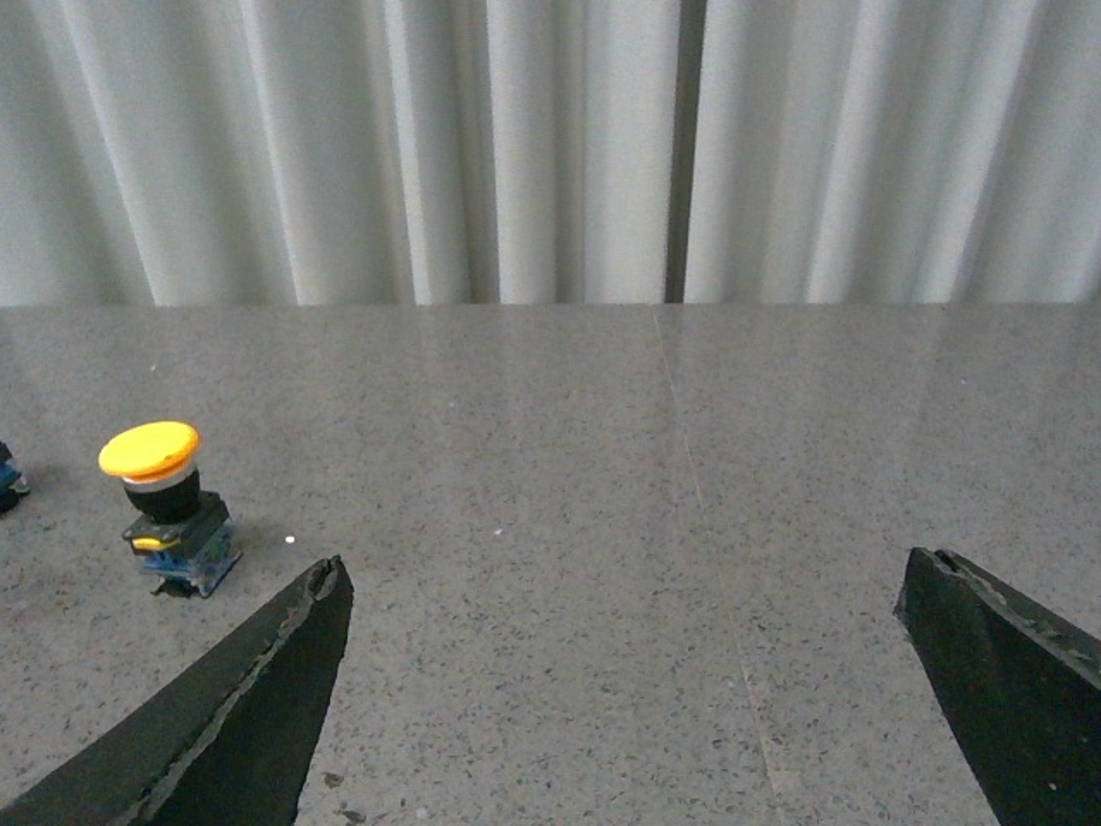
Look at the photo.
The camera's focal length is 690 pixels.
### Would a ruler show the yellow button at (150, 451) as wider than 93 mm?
No.

